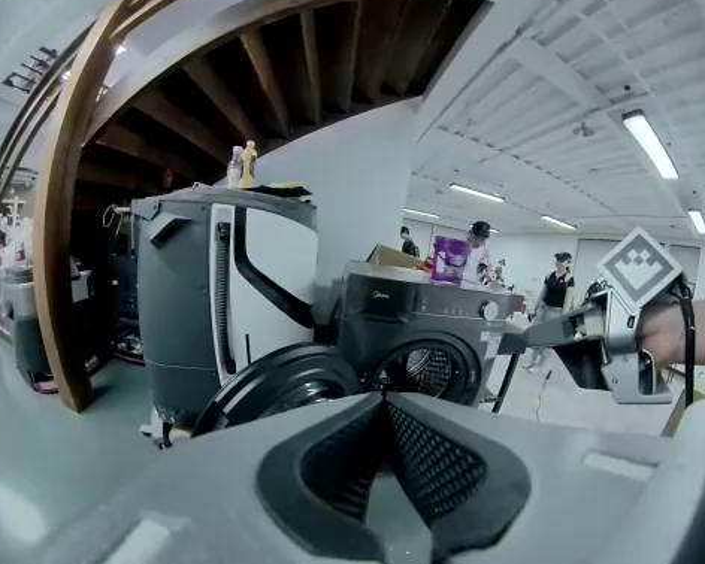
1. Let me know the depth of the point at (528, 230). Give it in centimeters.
467
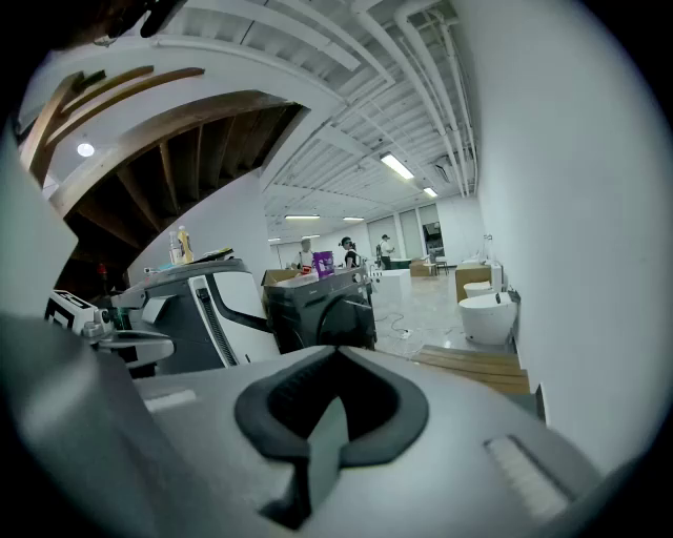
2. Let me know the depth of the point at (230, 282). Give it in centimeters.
68
